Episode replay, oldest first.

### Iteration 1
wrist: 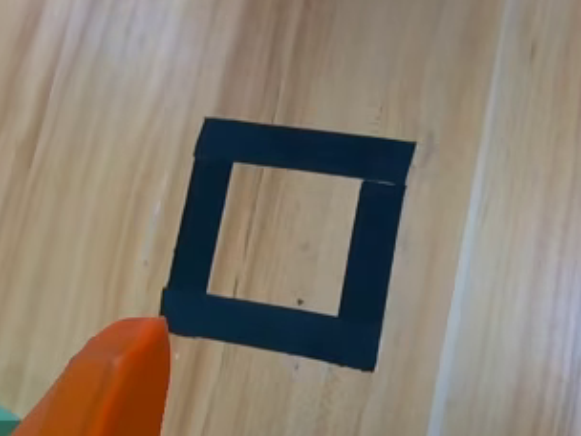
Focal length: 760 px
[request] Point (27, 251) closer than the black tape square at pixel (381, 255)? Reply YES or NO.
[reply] NO
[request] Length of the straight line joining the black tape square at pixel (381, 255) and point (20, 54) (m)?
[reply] 0.221 meters
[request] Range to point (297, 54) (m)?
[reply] 0.360 meters
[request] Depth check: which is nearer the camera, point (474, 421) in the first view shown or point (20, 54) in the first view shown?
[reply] point (474, 421) in the first view shown
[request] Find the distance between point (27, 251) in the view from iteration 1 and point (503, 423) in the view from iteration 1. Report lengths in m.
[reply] 0.240 meters

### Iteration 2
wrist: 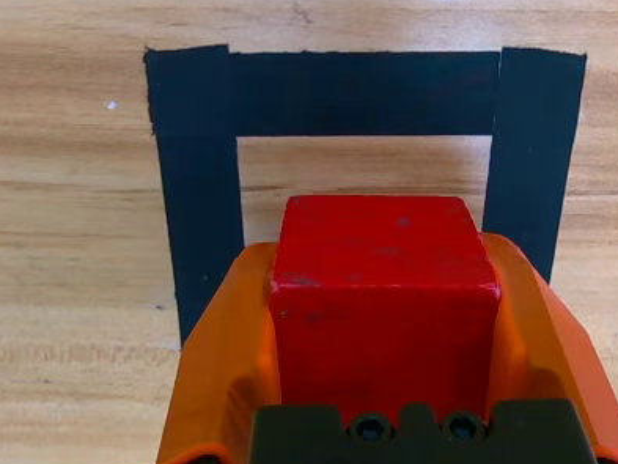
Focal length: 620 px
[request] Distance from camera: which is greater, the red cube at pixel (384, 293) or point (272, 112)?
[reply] point (272, 112)

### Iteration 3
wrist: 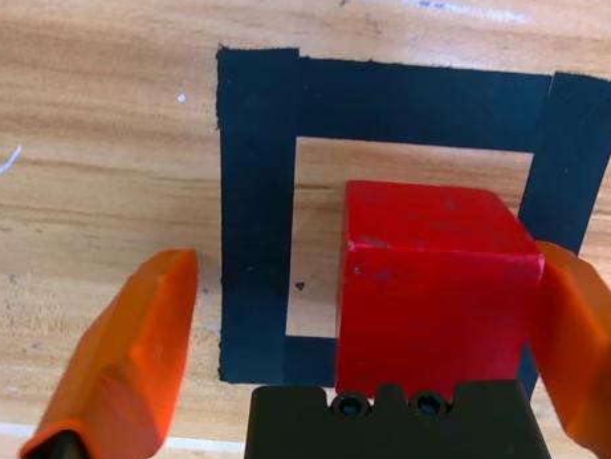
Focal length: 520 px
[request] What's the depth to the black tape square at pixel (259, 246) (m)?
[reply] 0.150 meters
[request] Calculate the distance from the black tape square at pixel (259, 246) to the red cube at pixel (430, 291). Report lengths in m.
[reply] 0.059 meters
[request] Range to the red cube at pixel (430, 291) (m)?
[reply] 0.106 meters

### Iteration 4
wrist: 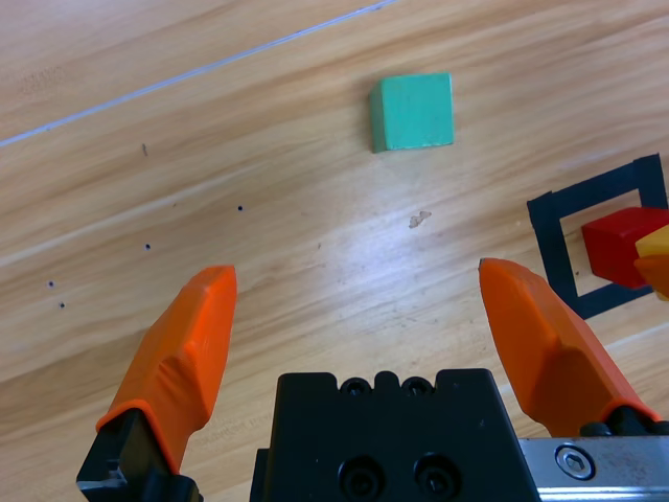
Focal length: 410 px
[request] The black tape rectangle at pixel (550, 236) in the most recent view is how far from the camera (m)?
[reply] 0.296 meters
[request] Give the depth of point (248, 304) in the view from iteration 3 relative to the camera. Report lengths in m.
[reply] 0.158 meters
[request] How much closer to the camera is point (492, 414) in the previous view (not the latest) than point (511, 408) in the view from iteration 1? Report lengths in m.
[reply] 0.225 meters
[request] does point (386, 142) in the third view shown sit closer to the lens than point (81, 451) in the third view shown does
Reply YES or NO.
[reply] NO
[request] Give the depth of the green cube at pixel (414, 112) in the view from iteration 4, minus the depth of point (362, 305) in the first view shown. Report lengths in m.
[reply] -0.087 meters
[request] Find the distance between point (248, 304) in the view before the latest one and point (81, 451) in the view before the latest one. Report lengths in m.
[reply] 0.078 meters
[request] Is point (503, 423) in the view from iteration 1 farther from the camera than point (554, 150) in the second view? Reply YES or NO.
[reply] YES
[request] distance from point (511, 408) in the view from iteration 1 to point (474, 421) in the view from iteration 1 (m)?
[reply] 0.016 meters
